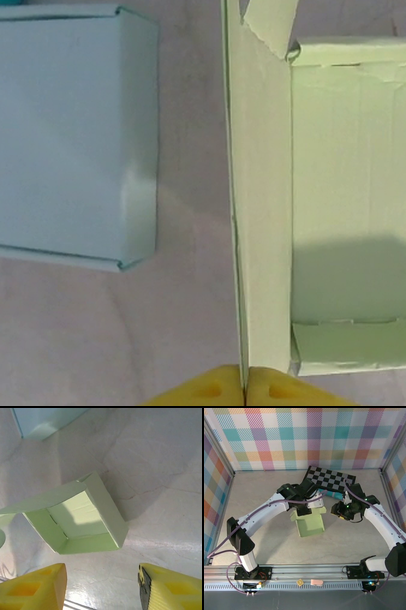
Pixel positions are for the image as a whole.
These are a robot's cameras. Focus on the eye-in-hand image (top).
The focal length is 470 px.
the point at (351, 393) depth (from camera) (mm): 288
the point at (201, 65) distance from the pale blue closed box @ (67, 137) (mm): 92
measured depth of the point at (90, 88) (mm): 281
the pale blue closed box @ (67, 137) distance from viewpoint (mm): 291
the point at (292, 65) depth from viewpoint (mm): 234
